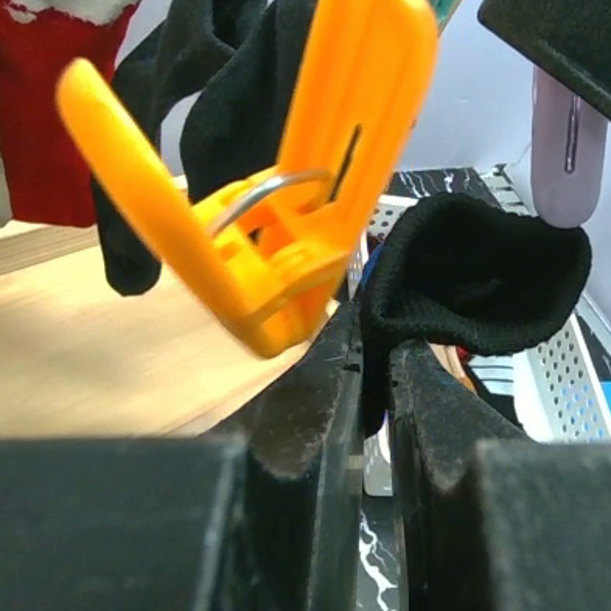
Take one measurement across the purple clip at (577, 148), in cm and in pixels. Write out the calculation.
True size: about 1.5 cm
Opposite edges: (533, 147), (604, 149)
Size in pixels = sqrt((604 - 533)^2 + (149 - 147)^2) = 71 px
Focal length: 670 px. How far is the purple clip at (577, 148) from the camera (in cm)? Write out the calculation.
Depth = focal length * true size / size in pixels = 670 * 1.5 / 71 = 14.2 cm
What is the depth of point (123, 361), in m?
0.544
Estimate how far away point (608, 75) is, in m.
0.125
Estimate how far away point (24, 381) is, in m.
0.501
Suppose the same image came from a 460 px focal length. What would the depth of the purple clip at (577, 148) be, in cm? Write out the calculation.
Depth = focal length * true size / size in pixels = 460 * 1.5 / 71 = 9.7 cm
